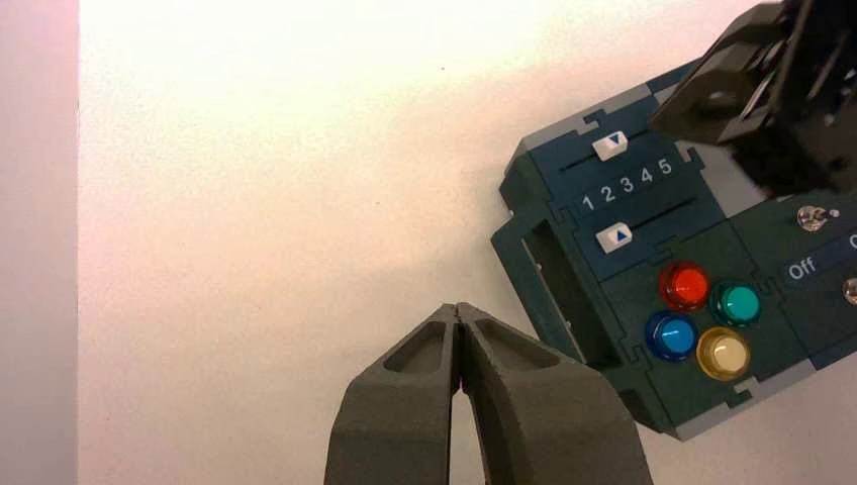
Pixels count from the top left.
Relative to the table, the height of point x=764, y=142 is 22 centimeters.
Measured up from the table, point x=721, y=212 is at 9 centimeters.
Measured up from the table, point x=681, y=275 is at 10 centimeters.
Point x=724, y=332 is 9 centimeters above the table.
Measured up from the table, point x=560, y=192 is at 9 centimeters.
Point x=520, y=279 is 9 centimeters above the table.
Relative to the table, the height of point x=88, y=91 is 0 centimeters.
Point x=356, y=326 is 0 centimeters above the table.
